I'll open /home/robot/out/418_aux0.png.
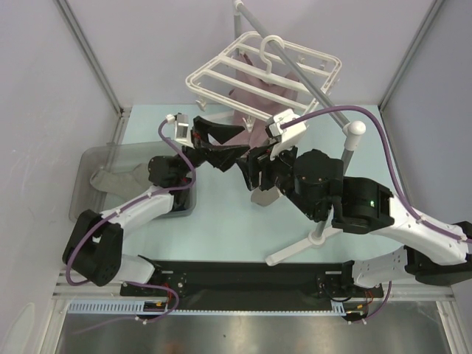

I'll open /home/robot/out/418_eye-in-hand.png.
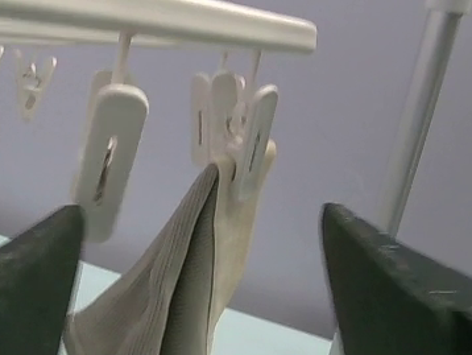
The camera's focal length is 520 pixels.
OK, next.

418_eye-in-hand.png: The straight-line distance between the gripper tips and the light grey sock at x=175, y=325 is 61 mm.
